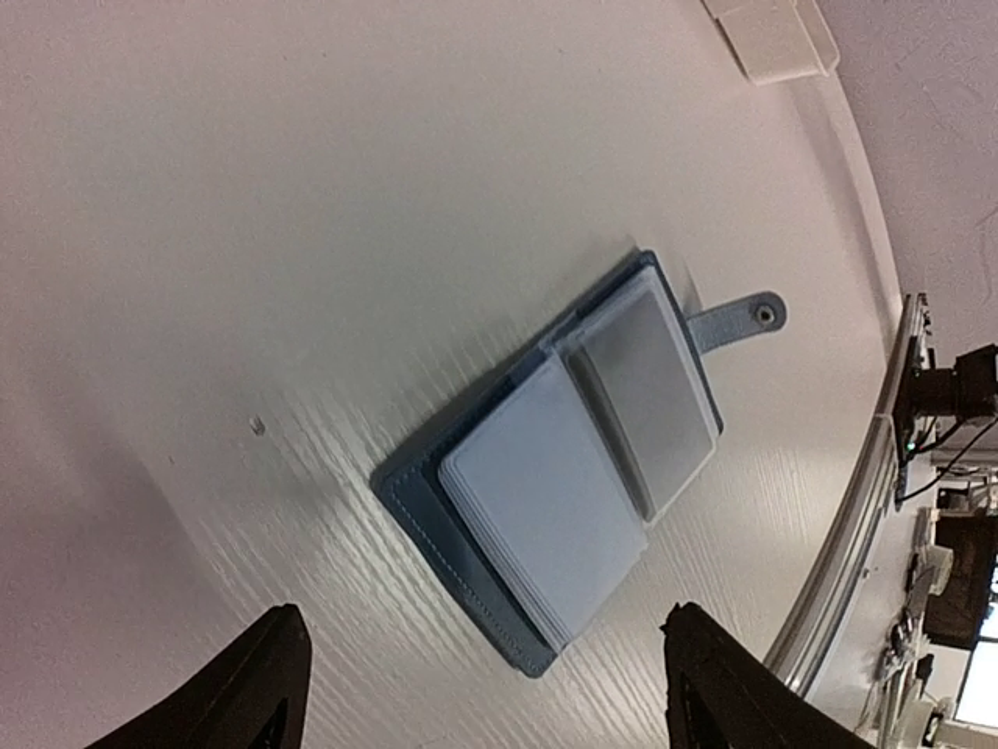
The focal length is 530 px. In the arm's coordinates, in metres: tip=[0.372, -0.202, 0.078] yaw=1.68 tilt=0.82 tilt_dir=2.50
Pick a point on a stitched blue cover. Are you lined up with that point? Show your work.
Stitched blue cover: at (407, 487)
Spot straight below the gripper: (347, 563)
Offset right in the image ≈ 0.016 m
Offset up in the image ≈ 0.024 m
Image right, in the arm's axes = (cos(yaw), sin(yaw)) = (cos(1.68), sin(1.68)) = (-0.109, 0.994)
Image up, in the arm's axes = (-sin(yaw), cos(yaw)) = (-0.994, -0.109)
Move = offset right × image right + offset up × image up = 0.016 × (-0.109, 0.994) + 0.024 × (-0.994, -0.109) = (-0.026, 0.013) m
New position = tip + move = (0.372, -0.202) + (-0.026, 0.013) = (0.346, -0.189) m
Distance to move = √((-0.026)² + 0.013²) = 0.029 m
Lined up (within 0.02 m)? 0.029 ≥ 0.02, so no
